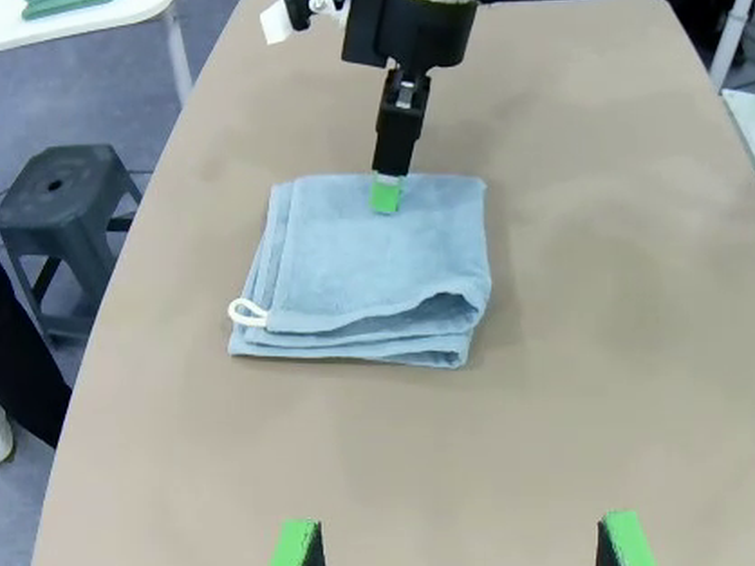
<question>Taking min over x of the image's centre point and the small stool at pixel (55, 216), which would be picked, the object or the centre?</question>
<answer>the object</answer>
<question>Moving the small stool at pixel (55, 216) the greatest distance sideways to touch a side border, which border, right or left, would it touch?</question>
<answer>right</answer>
